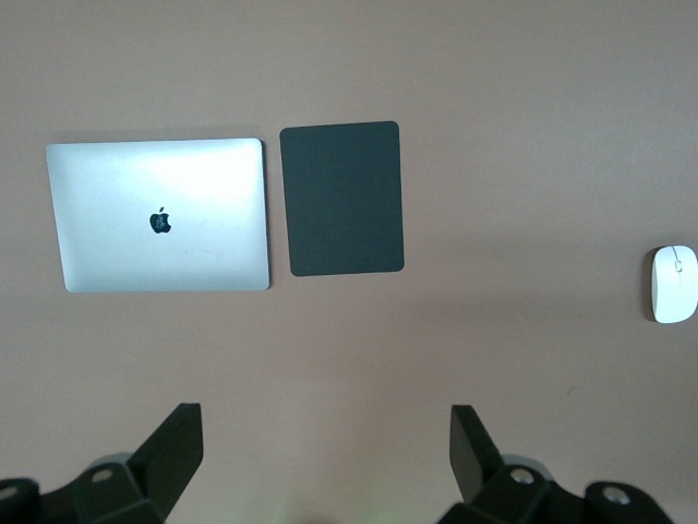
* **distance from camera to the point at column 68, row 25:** 22.2 inches
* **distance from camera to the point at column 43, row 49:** 22.4 inches
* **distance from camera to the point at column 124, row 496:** 3.8 inches
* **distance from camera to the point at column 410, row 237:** 23.7 inches
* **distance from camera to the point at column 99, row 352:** 25.2 inches
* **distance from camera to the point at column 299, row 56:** 22.2 inches
